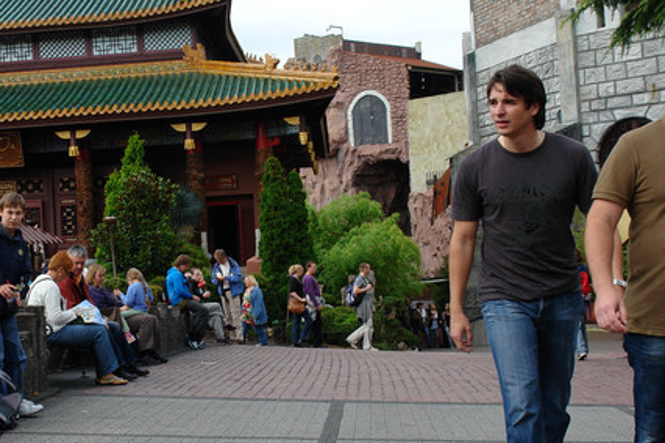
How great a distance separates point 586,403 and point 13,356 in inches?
207

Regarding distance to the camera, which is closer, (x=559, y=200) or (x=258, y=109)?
(x=559, y=200)

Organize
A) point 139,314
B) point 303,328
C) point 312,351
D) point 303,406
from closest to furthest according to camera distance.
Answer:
point 303,406, point 139,314, point 312,351, point 303,328

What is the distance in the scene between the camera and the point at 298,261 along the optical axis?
805 inches

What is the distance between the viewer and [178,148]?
24.7 meters

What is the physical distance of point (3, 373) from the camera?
275 inches

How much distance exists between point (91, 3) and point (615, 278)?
24.6 metres

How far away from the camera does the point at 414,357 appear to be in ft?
48.9

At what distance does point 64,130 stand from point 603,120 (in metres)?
18.0

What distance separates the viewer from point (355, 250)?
28870mm

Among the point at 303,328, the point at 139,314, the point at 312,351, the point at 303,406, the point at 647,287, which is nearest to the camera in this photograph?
the point at 647,287

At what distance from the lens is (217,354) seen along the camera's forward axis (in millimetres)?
14047

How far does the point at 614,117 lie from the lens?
31777mm

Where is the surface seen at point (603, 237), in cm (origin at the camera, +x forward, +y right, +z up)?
(383, 106, -7)

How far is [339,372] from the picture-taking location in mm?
11843

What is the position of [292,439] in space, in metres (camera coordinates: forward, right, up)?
(6.63, -0.29, -1.56)

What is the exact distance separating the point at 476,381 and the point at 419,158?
114 feet

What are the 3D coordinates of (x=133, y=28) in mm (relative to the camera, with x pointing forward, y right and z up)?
(25370, -5563, 5403)

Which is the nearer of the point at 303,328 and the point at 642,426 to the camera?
the point at 642,426

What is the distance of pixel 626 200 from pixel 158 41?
22952mm

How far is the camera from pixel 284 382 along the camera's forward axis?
10.4 meters

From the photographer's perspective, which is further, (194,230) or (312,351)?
(194,230)

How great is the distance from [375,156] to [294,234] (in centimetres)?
2638
